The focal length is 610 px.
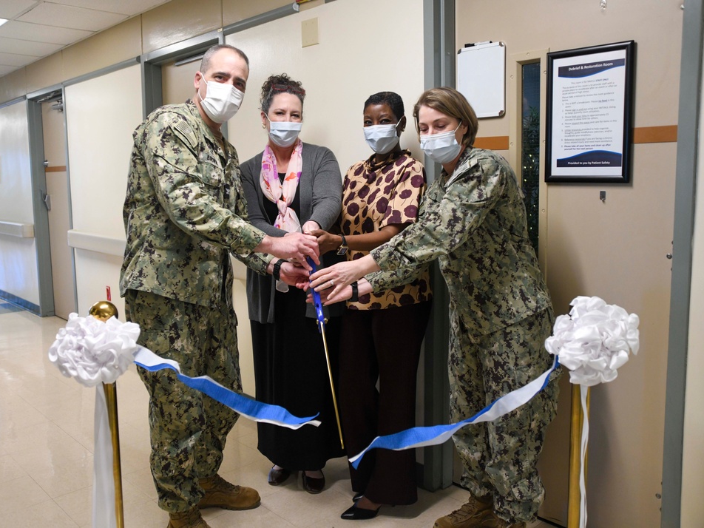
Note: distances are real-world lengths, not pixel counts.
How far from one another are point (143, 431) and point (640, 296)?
2693 millimetres

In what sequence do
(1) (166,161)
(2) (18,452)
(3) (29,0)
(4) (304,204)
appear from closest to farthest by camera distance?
(1) (166,161)
(4) (304,204)
(2) (18,452)
(3) (29,0)

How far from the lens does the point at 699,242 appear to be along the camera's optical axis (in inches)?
73.3

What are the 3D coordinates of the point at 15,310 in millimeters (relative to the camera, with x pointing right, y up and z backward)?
(-3794, -522, -6860)

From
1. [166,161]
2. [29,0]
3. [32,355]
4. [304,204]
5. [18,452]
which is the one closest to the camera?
[166,161]

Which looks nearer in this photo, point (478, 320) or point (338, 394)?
point (478, 320)

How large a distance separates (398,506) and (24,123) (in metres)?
5.88

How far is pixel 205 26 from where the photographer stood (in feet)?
12.2

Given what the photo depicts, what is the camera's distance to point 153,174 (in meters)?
2.04

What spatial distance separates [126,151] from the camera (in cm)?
465

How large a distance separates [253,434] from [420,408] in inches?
44.8

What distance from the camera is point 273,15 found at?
3.15m

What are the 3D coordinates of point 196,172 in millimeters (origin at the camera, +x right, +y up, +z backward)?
(-527, 309, -2055)

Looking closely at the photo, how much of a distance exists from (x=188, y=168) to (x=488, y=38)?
1.25 meters

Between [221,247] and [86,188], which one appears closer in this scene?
[221,247]

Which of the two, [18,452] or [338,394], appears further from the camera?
[18,452]

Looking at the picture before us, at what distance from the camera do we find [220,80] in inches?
88.8

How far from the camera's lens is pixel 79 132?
5351 millimetres

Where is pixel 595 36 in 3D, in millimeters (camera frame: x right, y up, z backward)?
(824, 769, -2052)

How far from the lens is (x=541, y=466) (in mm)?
2388

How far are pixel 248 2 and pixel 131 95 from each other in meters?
1.61

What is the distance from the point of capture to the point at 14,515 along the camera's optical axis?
8.34 ft

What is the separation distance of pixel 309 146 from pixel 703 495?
76.9 inches
